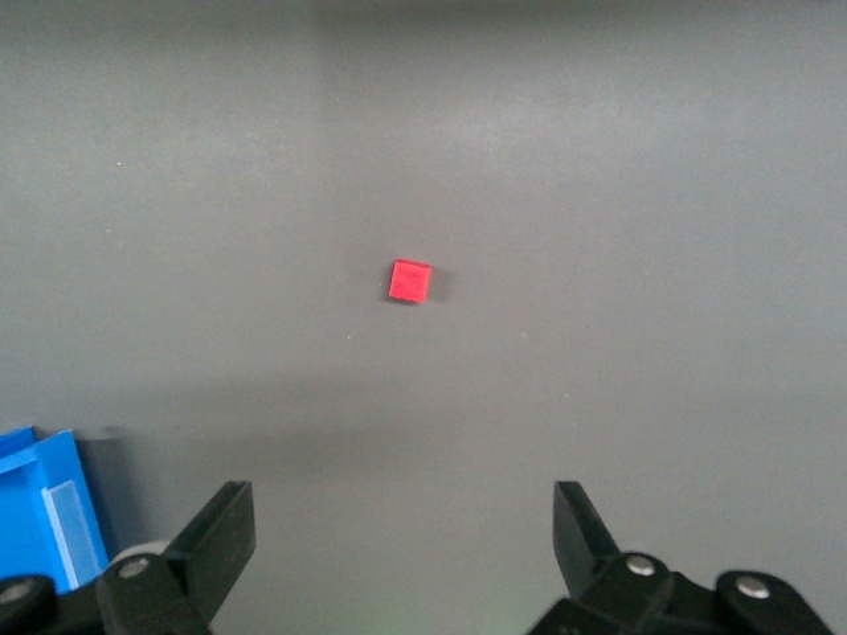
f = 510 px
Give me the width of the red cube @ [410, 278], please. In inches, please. Just about 1.5 in.
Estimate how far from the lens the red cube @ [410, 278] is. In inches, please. The depth is 20.8 in.
